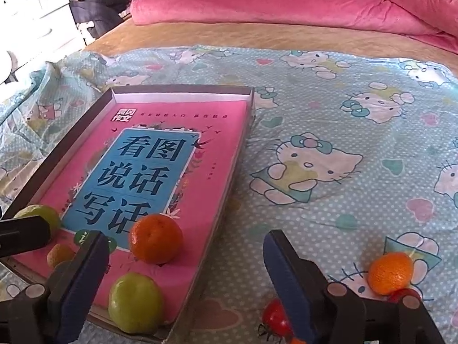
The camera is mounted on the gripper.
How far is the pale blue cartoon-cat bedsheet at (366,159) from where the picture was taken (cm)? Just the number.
25.7
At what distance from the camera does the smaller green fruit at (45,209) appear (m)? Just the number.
0.249
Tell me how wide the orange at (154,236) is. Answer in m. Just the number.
0.042
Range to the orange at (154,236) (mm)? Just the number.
203
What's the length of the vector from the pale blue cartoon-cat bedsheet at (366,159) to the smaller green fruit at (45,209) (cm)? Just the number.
34.4
